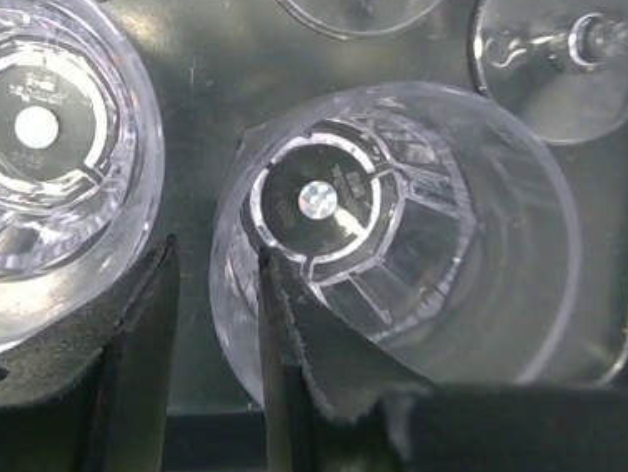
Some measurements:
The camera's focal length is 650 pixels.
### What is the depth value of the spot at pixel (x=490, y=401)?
3.4 centimeters

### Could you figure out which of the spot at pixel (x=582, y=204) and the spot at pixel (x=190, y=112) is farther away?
the spot at pixel (x=582, y=204)

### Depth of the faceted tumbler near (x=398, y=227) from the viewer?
23.2 centimeters

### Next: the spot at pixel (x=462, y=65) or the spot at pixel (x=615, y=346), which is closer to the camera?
the spot at pixel (x=462, y=65)

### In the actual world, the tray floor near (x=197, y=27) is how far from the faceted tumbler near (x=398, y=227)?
9.7 centimeters

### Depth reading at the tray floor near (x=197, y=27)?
20.8 centimeters

